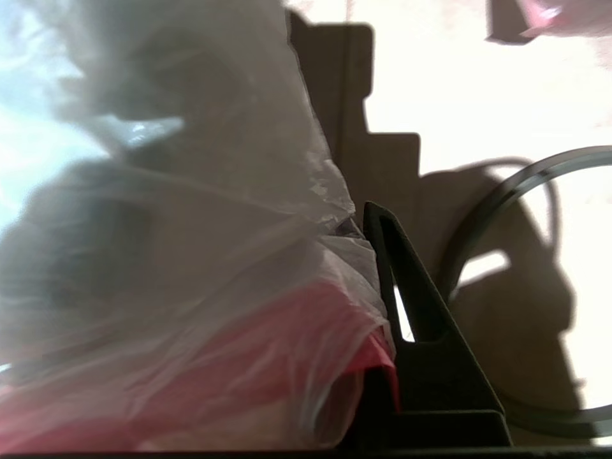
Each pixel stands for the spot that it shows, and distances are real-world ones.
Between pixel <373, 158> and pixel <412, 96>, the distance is 55 mm.
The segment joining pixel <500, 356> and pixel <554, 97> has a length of 220 mm.
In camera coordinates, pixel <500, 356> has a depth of 353 mm.
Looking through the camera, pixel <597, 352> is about 344 mm away.
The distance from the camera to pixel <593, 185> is 311 mm.
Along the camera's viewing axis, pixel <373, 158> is 322 mm out.
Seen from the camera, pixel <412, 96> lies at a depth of 309 mm.
